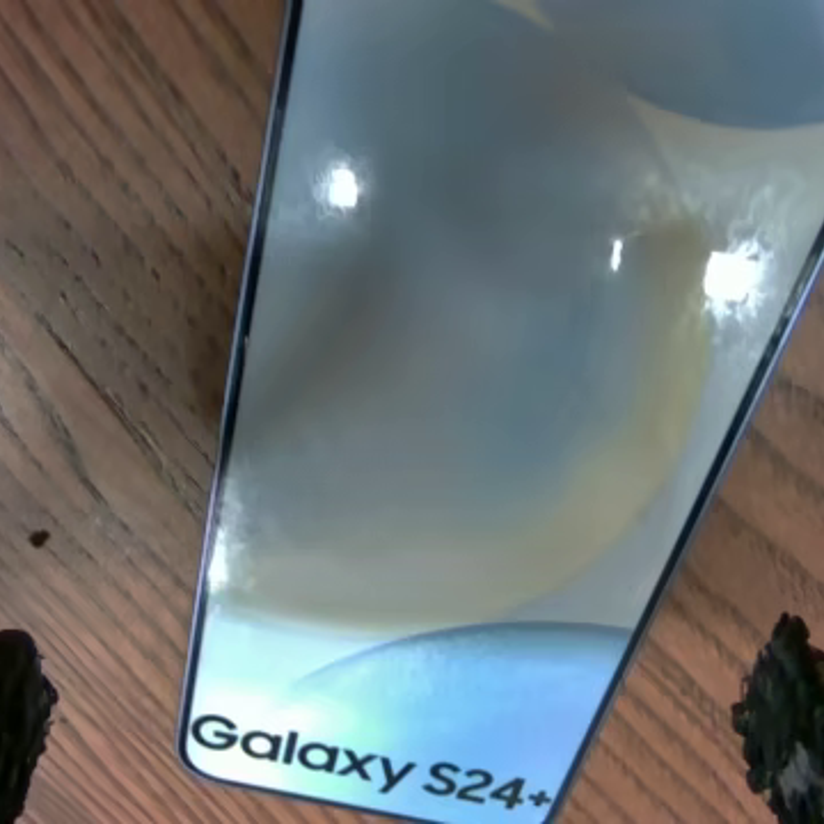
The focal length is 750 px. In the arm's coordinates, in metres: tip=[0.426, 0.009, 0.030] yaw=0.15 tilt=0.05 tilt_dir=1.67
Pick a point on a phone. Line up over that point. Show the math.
Phone: at (561, 172)
Where the gripper would land: (403, 552)
Gap right in the picture ≈ 0.020 m
Gap up in the picture ≈ 0.060 m
Picture right, in the arm's axes = (cos(yaw), sin(yaw)) = (cos(0.15), sin(0.15)) = (0.989, 0.149)
Picture up, in the arm's axes = (-sin(yaw), cos(yaw)) = (-0.149, 0.989)
Move = gap right × picture right + gap up × picture up = 0.020 × (0.989, 0.149) + 0.060 × (-0.149, 0.989) = (0.011, 0.062) m
Goal = tip + move = (0.426, 0.009) + (0.011, 0.062) = (0.437, 0.071) m
Length of the move = √(0.011² + 0.062²) = 0.063 m
Already lined up (within 0.02 m)? 0.063 ≥ 0.02, so no
